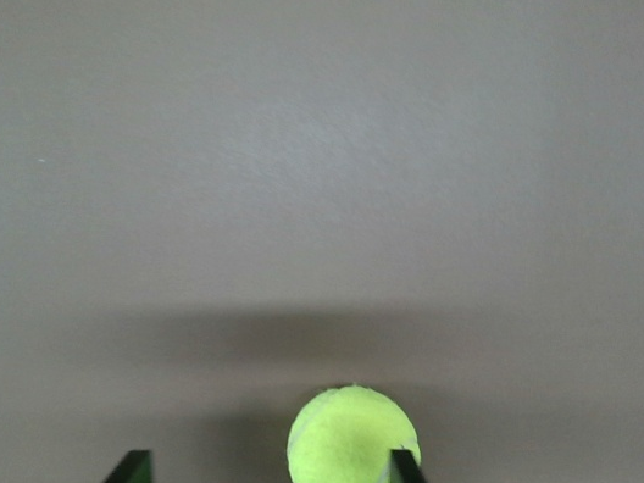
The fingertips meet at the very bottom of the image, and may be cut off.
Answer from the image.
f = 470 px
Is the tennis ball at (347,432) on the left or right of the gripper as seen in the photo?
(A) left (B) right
B
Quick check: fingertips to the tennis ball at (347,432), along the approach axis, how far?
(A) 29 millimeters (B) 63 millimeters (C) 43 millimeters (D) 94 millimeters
C
